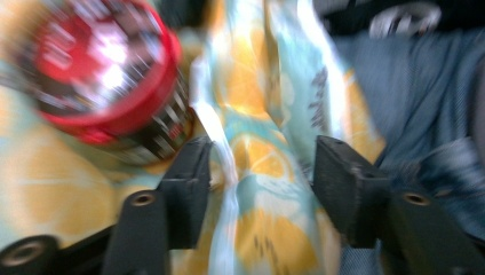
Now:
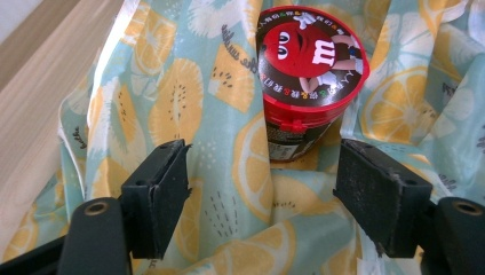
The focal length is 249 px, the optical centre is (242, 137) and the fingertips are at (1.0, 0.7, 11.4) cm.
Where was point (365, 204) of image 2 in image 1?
[121, 217]
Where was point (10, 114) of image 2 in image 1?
out of view
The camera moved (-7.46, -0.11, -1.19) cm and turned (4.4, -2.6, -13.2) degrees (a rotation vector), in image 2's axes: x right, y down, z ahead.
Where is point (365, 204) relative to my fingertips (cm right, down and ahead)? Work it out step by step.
Match in image 1: (121, 217)
Lens distortion: small
Without the rotation = (121, 217) rotated by (-4.4, 2.6, 13.2) degrees = (115, 208)
Parallax in x = 115 - 365 = -250 px
Pixels from centre = 115 - 242 = -127 px
Depth = (focal length * move right - pixels from centre * move ahead) / parallax = (249 * (-7.46) - (-127) * (-1.19)) / (-250) = (-1857.54 - 151.13) / (-250) = -2008.67 / (-250) = 8.0 cm
Right of the camera = (x - centre x) * depth / focal length = (365 - 242) * 8.0 / 249 = 4.0 cm
Down from the camera = (y - centre y) * depth / focal length = (204 - 137) * 8.0 / 249 = 2.2 cm
From the fingertips = (right, down, depth) - fingertips = (4.0, 2.2, 8.0) - (1.0, 0.7, 11.4) = (3.0, 1.5, -3.4) cm
If I closed now, would that point be between the fingertips? maybe
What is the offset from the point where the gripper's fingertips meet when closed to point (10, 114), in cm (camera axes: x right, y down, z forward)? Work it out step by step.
Match in image 1: out of view, so can't triangulate
Depth: about 17.4 cm
Right of the camera: about -16.4 cm
Down from the camera: about -1.7 cm
From the fingertips = (right, down, depth) - fingertips = (-16.4, -1.7, 17.4) - (1.0, 0.7, 11.4) = (-17.4, -2.4, 6.0) cm
If I closed now, would that point be between the fingertips? no
